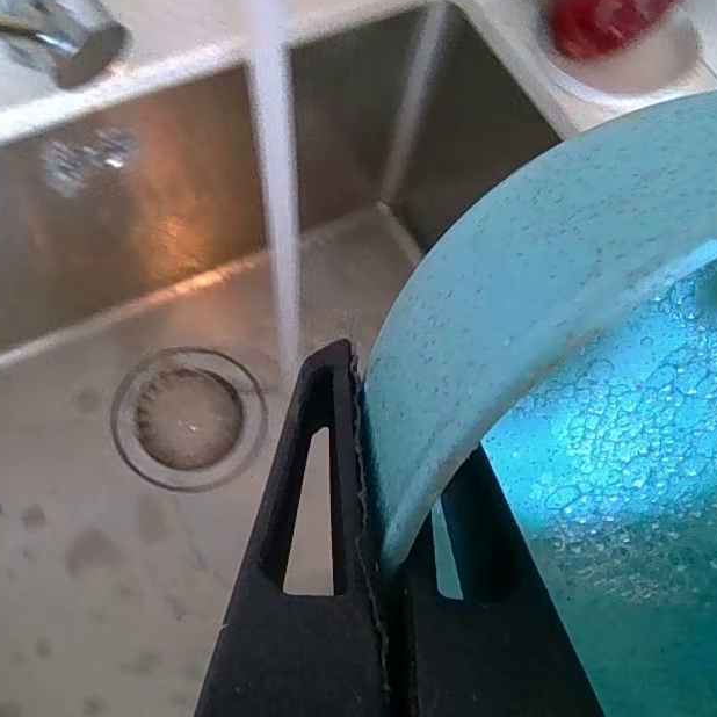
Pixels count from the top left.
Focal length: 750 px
How wide is the round drain near x=187, y=405, so I know how far to open the claw?
approximately 118 millimetres
At what distance from the camera does the round drain near x=187, y=405 appear?
approximately 585 millimetres
